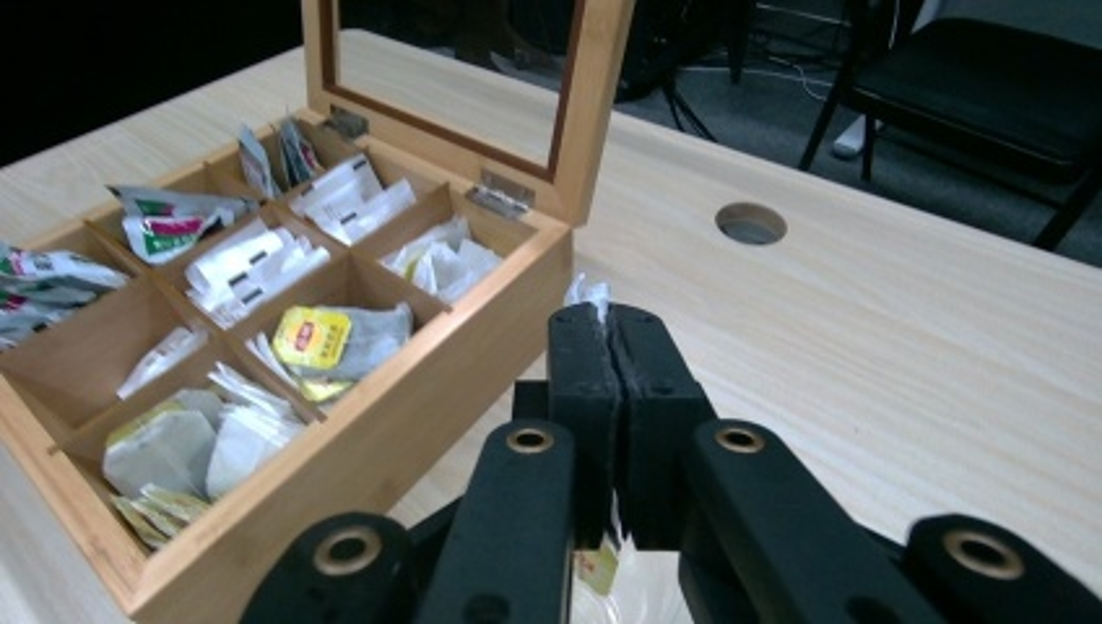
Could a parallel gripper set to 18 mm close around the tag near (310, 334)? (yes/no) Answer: no
